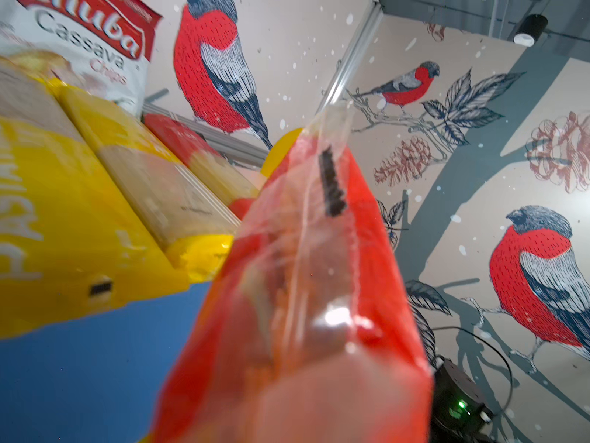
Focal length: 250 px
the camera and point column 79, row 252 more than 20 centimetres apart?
no
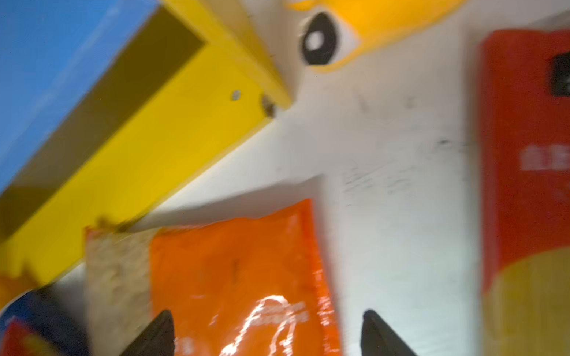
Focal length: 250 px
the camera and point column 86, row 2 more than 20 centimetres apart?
no
